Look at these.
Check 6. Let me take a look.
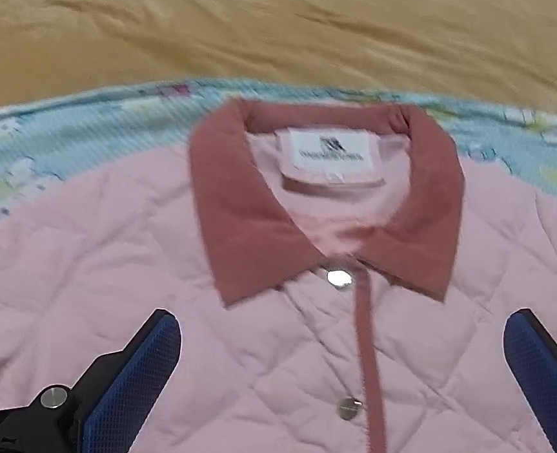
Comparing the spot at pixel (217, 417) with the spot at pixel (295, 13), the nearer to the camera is the spot at pixel (217, 417).
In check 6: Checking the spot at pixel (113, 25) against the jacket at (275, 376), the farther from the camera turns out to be the spot at pixel (113, 25).
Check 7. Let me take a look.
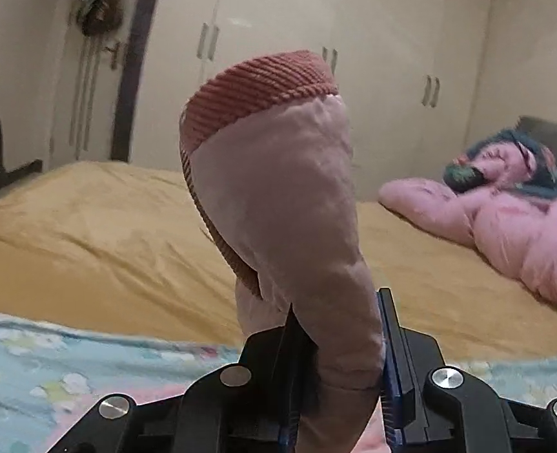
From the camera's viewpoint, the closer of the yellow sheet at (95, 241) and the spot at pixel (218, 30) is the yellow sheet at (95, 241).
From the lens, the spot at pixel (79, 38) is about 254.8 cm away.
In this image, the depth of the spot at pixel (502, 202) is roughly 121.3 cm.
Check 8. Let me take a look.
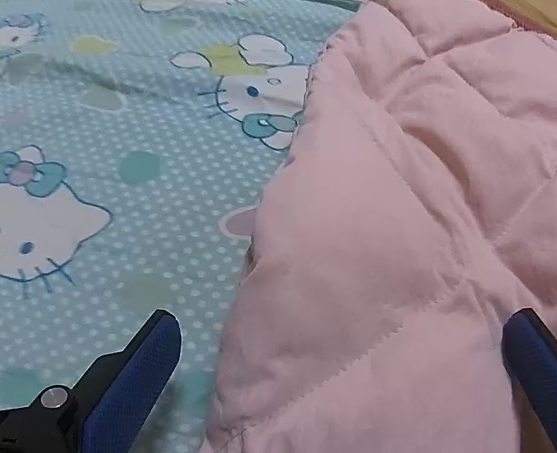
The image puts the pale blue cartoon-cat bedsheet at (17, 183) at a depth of 17.9 cm.
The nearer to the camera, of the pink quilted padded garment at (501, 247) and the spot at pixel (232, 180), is the pink quilted padded garment at (501, 247).
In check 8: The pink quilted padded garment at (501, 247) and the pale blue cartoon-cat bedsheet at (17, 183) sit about 22.3 cm from each other.
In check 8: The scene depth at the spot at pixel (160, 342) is 11.0 cm.
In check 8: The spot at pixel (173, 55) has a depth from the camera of 24.3 cm.
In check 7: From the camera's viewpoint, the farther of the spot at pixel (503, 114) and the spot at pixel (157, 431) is the spot at pixel (503, 114).
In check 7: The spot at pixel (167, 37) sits 226.4 cm from the camera.
